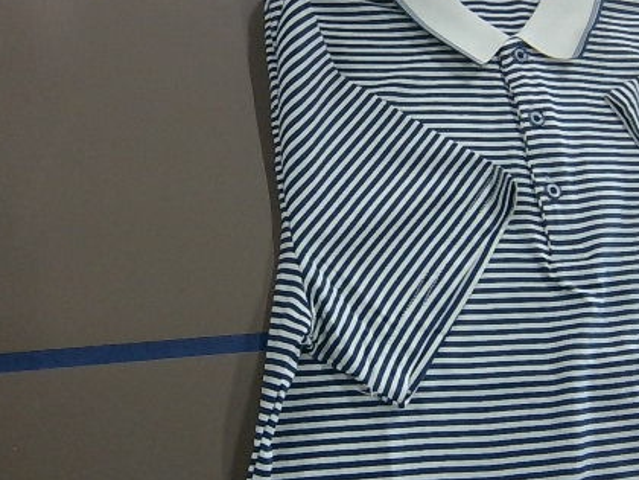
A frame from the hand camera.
**Question:** Which one is less deep in the scene, the point at (490, 25) or the point at (187, 377)?
A. the point at (187, 377)
B. the point at (490, 25)
**Answer:** A. the point at (187, 377)

**Question:** Estimate the real-world distance between the point at (136, 265) and the point at (306, 337).
A. 0.19 m
B. 0.06 m
C. 0.03 m
D. 0.10 m
**Answer:** D. 0.10 m

**Question:** Could you check if the point at (136, 265) is closer to the camera than 0.53 m?
A. Yes
B. No
**Answer:** A. Yes

**Question:** For the point at (241, 60) and the point at (76, 307), how much farther from the camera is the first?
A. 0.04 m
B. 0.07 m
**Answer:** B. 0.07 m

